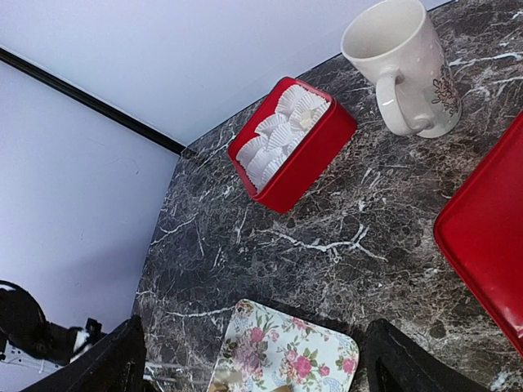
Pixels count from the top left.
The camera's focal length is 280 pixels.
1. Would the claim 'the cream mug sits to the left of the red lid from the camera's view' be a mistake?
no
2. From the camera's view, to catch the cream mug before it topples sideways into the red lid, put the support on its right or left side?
right
